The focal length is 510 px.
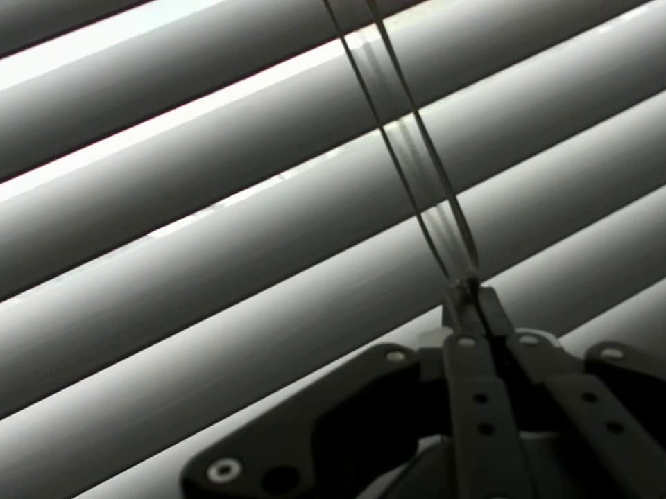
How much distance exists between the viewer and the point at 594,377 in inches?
3.92

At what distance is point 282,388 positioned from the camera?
9.51 inches

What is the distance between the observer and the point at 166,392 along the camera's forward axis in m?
0.24

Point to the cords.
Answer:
(399, 167)

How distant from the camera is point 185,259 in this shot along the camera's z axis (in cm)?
24.2

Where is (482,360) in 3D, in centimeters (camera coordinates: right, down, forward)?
(3.4, 2.5, 11.2)

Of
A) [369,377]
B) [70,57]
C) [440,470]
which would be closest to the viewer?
[440,470]

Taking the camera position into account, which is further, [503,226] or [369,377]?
[503,226]

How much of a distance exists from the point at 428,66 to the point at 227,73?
0.10 m

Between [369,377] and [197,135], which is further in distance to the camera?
[197,135]

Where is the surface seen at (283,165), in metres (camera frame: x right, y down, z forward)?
(-0.023, -0.039, 0.240)

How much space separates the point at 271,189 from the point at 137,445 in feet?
0.43

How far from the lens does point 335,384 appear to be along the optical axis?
107 millimetres

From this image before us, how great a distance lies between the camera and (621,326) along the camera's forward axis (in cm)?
25.6

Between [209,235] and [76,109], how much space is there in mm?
76

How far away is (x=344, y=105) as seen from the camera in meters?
0.24

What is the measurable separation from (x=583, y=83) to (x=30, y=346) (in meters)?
0.29

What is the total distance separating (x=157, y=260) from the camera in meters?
0.24
